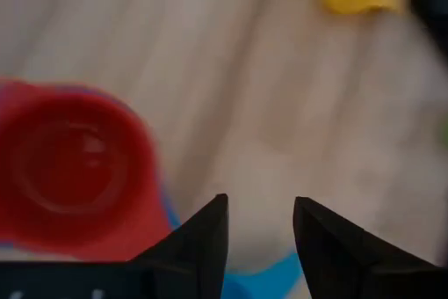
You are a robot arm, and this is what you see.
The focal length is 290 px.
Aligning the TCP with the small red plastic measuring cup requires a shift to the left.
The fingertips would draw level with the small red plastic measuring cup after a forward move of 0.043 metres.
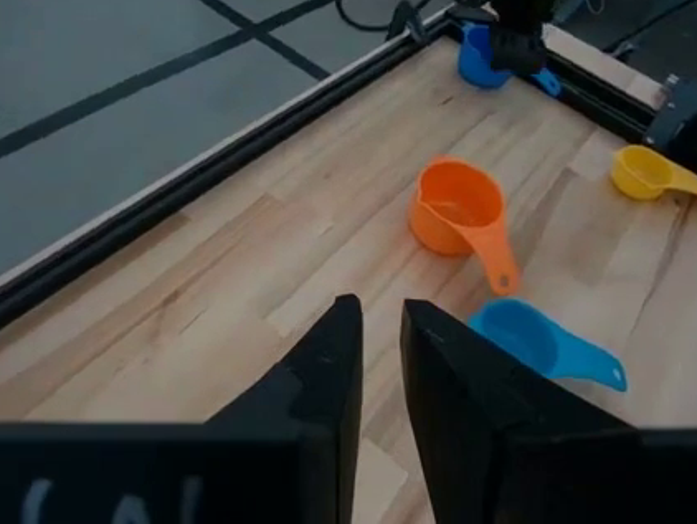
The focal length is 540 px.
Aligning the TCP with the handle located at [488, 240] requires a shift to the right.
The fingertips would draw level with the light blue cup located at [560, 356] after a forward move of 0.268 metres.
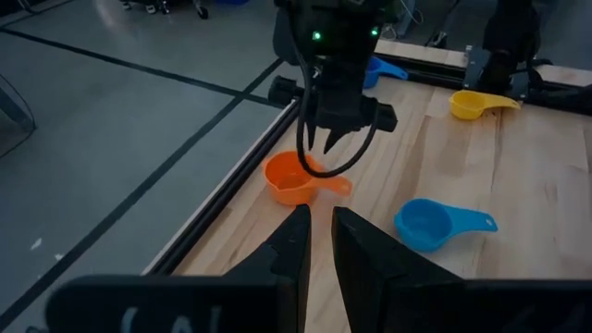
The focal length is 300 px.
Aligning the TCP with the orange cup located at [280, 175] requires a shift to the left.
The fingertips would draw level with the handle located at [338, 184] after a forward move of 0.333 metres.
